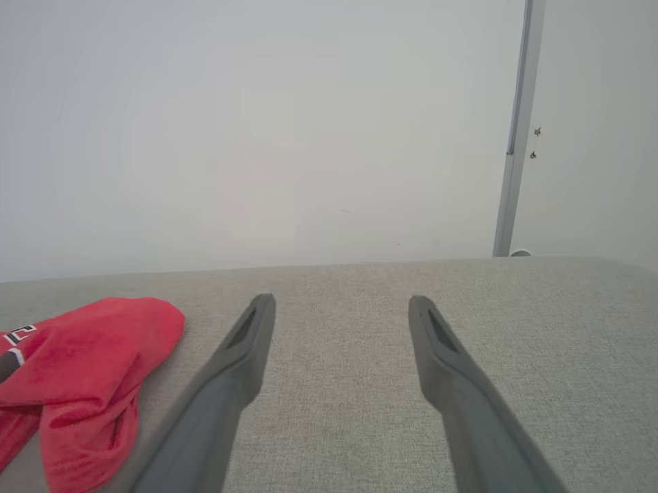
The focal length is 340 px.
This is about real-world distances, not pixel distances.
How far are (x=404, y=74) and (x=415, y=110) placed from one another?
52mm

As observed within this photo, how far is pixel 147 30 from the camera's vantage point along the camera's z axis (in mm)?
468

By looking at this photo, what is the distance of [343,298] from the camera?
351mm

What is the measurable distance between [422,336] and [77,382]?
22.0cm

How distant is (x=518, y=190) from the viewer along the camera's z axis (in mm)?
599

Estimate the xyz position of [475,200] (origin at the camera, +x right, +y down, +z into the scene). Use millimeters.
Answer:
(240, -75, 550)

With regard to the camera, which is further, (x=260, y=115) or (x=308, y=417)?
(x=260, y=115)

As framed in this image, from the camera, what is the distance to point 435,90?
485 mm

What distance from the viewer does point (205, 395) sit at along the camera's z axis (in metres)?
0.073

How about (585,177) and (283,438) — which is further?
(585,177)

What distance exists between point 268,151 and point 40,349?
391mm

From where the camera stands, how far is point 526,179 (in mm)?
599

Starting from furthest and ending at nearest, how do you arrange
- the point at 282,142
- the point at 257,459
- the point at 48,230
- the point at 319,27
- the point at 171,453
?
the point at 48,230, the point at 282,142, the point at 319,27, the point at 257,459, the point at 171,453

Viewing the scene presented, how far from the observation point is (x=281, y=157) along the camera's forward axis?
1.762 ft

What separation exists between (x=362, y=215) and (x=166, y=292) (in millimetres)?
317

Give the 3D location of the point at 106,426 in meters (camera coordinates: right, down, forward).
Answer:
(-0.134, 0.109, 0.205)

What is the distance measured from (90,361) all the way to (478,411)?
242 millimetres

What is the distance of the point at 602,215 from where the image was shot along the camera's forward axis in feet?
2.025

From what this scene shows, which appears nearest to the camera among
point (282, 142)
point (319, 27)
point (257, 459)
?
point (257, 459)

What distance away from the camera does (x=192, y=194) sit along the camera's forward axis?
0.569 meters

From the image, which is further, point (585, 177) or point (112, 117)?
point (585, 177)

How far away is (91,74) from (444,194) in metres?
0.564

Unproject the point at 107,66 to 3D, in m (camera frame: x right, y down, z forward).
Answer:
(-0.320, -0.261, 0.489)
